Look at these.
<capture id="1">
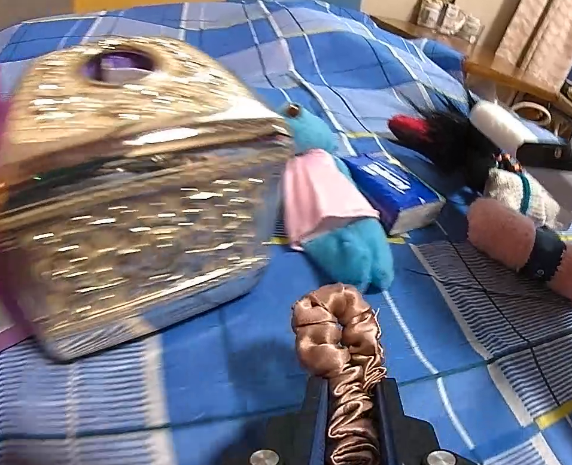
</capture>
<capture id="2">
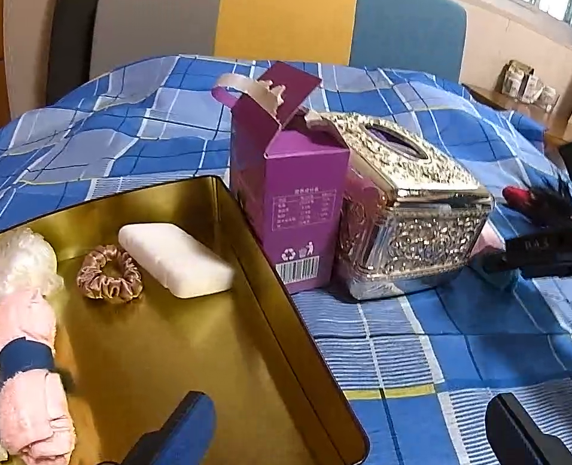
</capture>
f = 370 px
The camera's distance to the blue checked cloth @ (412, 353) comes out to 240 millimetres.
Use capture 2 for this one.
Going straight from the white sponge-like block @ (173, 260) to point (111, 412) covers 115 millimetres.
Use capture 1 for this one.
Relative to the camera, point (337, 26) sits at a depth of 580 millimetres.
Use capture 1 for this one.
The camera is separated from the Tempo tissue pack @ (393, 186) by 259 millimetres.
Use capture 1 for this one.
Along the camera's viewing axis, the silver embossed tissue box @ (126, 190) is 115 millimetres out.
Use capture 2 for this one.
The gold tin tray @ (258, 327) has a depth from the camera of 255 millimetres.
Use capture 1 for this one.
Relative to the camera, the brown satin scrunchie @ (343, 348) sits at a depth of 115 millimetres.
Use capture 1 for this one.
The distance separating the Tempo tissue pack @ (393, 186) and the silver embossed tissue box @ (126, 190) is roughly 196 millimetres.
